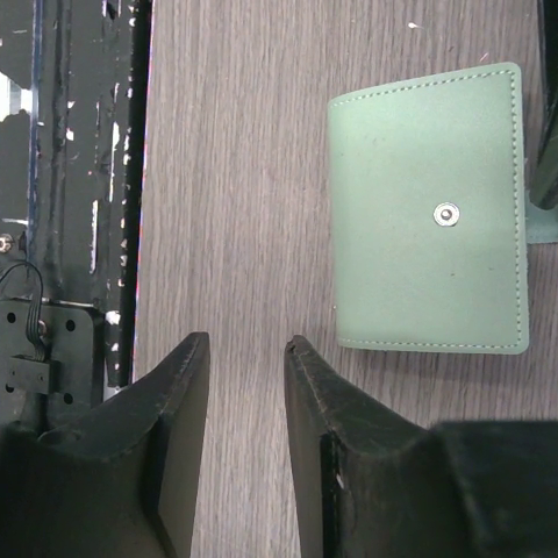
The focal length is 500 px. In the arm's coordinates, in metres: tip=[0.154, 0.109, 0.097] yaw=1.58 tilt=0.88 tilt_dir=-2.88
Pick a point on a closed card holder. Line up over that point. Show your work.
Closed card holder: pixel (430, 233)
Spot straight below the gripper: (301, 317)
Error right in the image ~ 0.055 m
Error up in the image ~ 0.036 m
Image right, in the arm's axes = (cos(yaw), sin(yaw)) = (cos(1.58), sin(1.58)) = (-0.009, 1.000)
Image up, in the arm's axes = (-sin(yaw), cos(yaw)) = (-1.000, -0.009)
Move = error right * image right + error up * image up = 0.055 * (-0.009, 1.000) + 0.036 * (-1.000, -0.009) = (-0.036, 0.055) m
New position = tip + move = (0.154, 0.109) + (-0.036, 0.055) = (0.118, 0.164) m
Length of the move = sqrt((-0.036)**2 + 0.055**2) = 0.066 m
Lined up already (within 0.02 m)? 0.066 >= 0.02, so no
